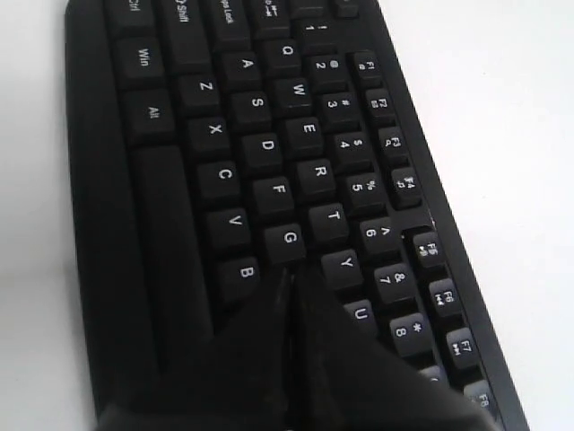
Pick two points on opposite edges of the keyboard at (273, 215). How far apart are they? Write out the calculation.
Physical size ~ 14.8 cm
Opposite edges: (74, 215), (451, 215)
Size in the image = 451 - 74 = 377 px
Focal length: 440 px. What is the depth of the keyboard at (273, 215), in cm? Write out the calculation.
Depth = focal length * physical size / size in the image = 440 * 14.8 / 377 = 17.3 cm
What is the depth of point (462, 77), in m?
0.246
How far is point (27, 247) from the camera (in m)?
0.158
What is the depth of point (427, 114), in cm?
23.1
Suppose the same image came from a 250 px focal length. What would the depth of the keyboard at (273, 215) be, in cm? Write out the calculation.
Depth = focal length * physical size / size in the image = 250 * 14.8 / 377 = 9.8 cm
